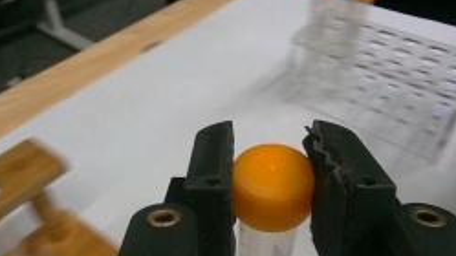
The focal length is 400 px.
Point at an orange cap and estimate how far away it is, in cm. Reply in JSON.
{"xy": [273, 181], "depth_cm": 9.1}
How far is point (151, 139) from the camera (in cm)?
36.5
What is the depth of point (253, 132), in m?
0.373
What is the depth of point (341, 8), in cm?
35.7
